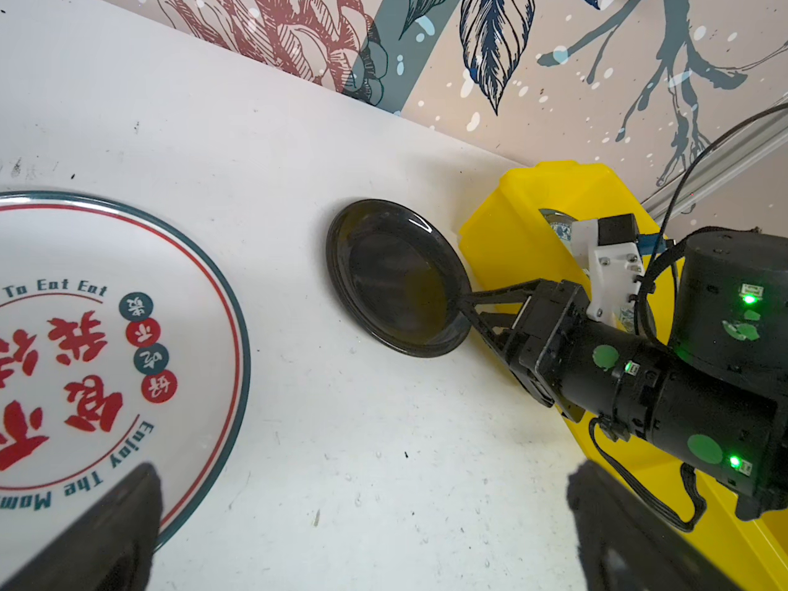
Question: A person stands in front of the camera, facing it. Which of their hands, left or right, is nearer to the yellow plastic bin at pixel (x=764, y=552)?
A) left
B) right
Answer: A

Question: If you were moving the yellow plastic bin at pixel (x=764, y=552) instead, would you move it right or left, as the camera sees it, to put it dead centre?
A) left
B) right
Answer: A

